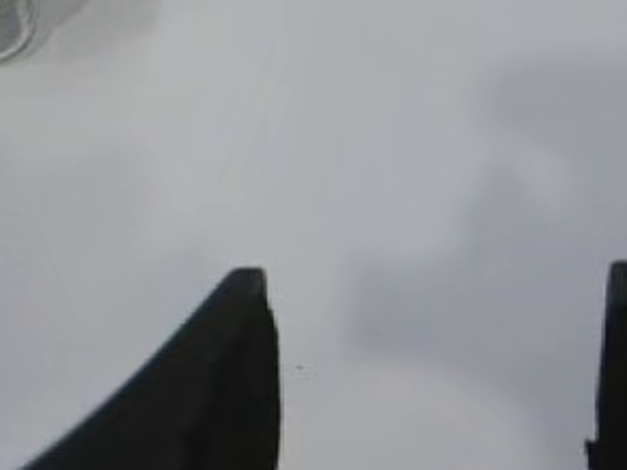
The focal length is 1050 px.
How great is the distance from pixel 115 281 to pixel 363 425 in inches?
3.95

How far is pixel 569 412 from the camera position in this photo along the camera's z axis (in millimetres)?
343

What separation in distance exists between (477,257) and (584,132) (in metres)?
0.07

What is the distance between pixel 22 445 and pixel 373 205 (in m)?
0.14

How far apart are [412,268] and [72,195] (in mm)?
126

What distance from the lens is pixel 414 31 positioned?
0.42 metres

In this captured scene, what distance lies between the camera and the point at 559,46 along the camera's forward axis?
41.2 centimetres

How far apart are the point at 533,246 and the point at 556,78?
0.248 feet

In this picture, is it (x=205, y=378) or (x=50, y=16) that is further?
(x=50, y=16)

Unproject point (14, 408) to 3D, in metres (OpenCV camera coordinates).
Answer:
(-0.094, 0.054, 0.361)

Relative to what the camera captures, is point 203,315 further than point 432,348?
No

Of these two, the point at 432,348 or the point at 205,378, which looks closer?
the point at 205,378

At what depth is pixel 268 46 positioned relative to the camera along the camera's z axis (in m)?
0.42

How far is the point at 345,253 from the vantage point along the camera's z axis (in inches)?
14.85

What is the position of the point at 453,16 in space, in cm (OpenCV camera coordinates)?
(5.7, -8.9, 42.3)

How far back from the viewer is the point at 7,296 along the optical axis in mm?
380

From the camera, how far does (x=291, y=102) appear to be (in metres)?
0.41

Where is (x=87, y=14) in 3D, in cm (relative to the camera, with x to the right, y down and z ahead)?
(-9.1, -9.0, 43.6)

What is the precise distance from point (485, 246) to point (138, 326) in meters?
0.12

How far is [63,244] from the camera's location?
388 millimetres

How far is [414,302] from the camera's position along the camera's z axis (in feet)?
1.20
